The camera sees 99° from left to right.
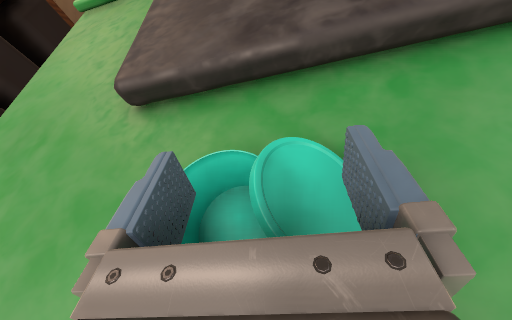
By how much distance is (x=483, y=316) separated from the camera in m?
0.135

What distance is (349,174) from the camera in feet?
0.387

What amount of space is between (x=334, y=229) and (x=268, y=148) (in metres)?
0.072

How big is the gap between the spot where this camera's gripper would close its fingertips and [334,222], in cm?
6.9

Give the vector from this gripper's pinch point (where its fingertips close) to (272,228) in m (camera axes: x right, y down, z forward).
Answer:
(0.007, 0.037, -0.003)

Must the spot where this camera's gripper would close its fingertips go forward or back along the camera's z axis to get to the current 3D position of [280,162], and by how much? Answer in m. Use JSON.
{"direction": "forward", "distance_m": 0.032}

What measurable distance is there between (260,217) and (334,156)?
0.314 feet

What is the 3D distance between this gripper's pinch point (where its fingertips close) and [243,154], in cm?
5.1

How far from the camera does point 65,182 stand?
29.3 centimetres

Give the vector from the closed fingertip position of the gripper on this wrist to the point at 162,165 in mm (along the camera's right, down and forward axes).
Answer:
(-52, 0, -15)

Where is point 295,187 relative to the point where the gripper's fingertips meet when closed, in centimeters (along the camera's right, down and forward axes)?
(2.5, 1.7, 2.4)

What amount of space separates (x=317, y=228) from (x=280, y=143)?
0.067 m

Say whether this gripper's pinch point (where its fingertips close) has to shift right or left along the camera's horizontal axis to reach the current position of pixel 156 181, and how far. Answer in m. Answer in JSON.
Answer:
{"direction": "left", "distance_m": 0.051}

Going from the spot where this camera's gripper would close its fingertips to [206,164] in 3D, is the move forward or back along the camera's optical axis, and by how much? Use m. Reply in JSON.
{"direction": "forward", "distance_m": 0.059}

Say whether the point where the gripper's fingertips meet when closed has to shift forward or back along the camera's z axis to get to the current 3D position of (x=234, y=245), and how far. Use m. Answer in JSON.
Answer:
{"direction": "back", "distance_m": 0.065}

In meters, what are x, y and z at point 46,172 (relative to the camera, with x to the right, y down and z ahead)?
(-0.298, 0.018, 0.314)

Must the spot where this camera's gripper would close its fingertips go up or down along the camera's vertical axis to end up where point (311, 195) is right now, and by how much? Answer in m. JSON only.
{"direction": "down", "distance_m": 0.023}

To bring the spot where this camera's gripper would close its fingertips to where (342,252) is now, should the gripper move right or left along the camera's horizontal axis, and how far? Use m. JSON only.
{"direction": "right", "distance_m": 0.020}

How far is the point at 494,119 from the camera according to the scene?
19.6 cm

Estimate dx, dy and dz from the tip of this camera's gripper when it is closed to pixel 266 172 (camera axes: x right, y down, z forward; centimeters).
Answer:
(0.4, 0.6, 2.1)
